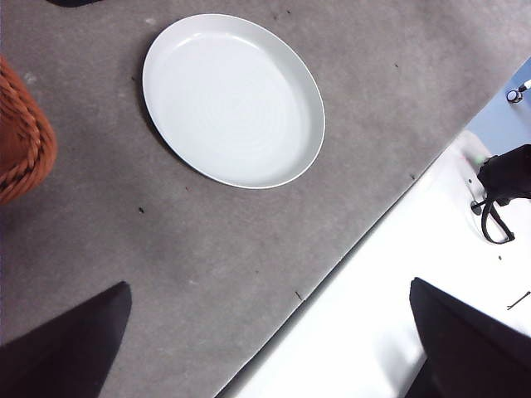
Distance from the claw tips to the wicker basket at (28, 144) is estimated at 196 millimetres.
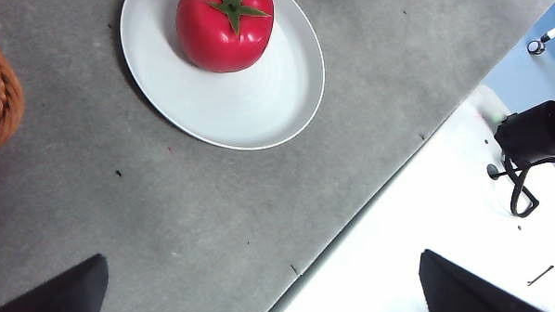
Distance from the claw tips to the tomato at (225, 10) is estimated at 235 millimetres.
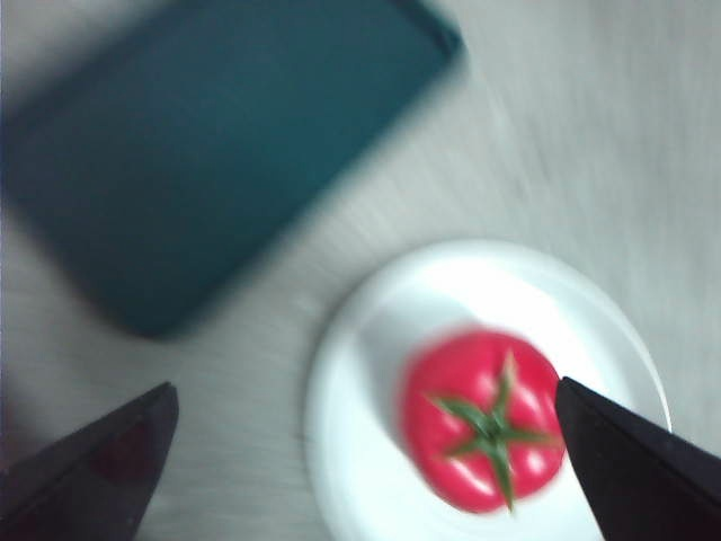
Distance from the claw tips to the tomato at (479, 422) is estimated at 97 millimetres.
